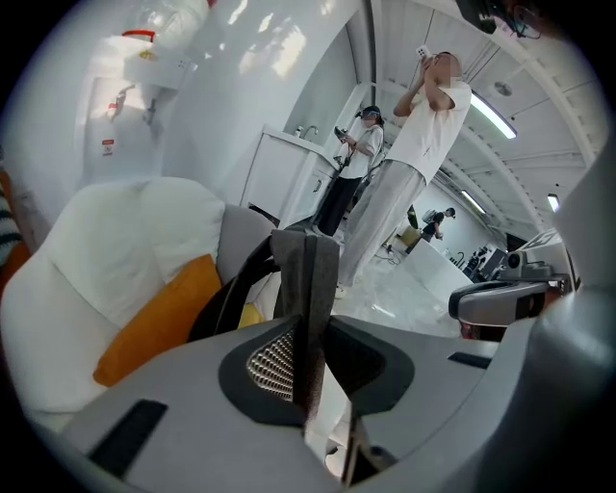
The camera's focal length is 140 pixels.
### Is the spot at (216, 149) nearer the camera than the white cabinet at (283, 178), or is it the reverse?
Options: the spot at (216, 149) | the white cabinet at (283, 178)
the spot at (216, 149)

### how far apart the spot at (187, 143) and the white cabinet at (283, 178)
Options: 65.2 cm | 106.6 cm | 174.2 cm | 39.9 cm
65.2 cm

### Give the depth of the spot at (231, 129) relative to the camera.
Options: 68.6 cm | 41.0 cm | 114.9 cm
68.6 cm

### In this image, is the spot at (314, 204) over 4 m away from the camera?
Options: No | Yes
No

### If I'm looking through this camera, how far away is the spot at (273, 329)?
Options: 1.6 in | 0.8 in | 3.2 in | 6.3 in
3.2 in

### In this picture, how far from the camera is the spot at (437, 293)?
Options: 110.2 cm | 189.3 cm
189.3 cm

